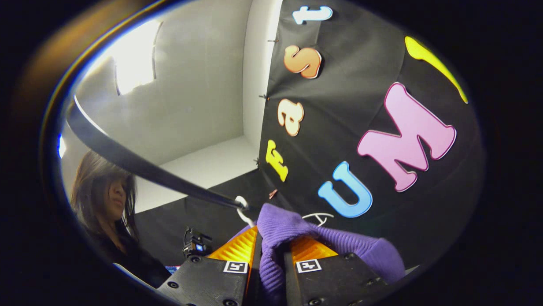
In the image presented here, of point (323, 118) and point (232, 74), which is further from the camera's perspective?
point (232, 74)

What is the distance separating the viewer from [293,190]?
1.012m

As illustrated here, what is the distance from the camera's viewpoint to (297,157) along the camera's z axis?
0.861m

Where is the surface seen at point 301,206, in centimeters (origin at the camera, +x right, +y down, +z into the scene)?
(22.5, 45.0, 96.5)

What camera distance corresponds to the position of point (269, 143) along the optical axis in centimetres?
113.5

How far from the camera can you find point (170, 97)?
4.792 feet

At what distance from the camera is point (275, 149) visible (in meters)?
1.066

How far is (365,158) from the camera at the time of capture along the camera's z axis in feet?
1.512

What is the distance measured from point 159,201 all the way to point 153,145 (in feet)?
3.444

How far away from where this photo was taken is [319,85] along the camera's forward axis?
0.547m

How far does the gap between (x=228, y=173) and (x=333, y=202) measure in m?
1.771

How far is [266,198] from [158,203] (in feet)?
5.873

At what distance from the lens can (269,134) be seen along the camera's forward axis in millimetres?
1098

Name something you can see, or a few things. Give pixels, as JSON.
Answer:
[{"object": "black rail", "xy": [132, 162]}]

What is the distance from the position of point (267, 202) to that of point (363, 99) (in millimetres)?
1131

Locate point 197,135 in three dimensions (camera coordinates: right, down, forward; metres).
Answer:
(-1.320, -0.372, 2.244)

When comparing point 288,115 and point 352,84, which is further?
point 288,115
